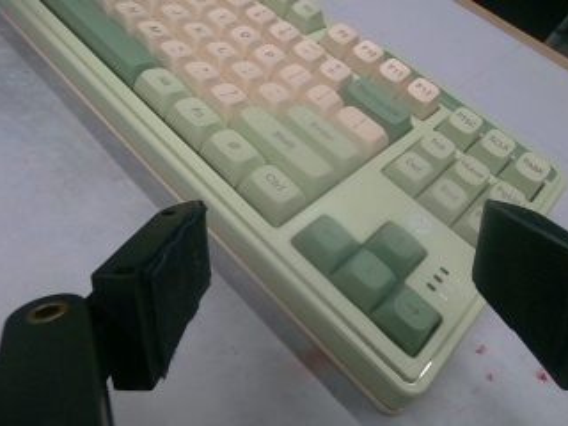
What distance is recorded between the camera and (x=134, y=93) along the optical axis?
0.578 feet

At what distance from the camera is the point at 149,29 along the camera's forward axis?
19.1cm

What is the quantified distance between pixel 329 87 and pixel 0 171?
14.6 centimetres

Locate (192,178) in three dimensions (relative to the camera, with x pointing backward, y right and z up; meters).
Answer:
(-0.153, -0.035, 0.013)

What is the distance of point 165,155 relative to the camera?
158 mm

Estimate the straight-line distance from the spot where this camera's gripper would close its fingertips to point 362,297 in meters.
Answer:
0.029

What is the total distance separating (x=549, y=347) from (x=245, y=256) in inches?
3.95

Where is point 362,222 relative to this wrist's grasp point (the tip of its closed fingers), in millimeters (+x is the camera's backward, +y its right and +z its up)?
(-40, 14, 3)

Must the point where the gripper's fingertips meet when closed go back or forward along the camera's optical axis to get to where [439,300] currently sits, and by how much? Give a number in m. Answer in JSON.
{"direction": "forward", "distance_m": 0.024}

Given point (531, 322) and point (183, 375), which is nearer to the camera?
point (531, 322)

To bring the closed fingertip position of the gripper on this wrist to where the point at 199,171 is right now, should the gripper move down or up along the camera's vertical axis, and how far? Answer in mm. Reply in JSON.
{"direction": "up", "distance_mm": 23}

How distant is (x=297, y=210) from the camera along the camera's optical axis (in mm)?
148

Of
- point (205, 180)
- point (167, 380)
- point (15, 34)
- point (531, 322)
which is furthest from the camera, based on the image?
point (15, 34)

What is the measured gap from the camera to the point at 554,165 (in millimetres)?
190

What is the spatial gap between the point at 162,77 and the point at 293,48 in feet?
0.228

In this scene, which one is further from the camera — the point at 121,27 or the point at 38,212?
the point at 121,27

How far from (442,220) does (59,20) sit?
0.203 metres

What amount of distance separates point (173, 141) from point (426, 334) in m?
0.121

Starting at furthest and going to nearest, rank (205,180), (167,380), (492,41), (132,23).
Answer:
1. (492,41)
2. (132,23)
3. (205,180)
4. (167,380)

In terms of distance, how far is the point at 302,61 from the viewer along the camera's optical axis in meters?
0.197

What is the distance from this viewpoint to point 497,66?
1.049 feet

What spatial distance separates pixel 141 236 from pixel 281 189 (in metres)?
0.072

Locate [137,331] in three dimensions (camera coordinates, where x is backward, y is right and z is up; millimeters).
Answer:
(-69, -25, -21)

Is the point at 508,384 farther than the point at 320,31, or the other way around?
the point at 320,31

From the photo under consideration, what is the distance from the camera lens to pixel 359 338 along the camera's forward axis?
4.94 inches

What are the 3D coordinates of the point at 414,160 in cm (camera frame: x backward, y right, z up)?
(-16.8, 5.8, 2.3)

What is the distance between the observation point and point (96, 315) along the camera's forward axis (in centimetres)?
7.0
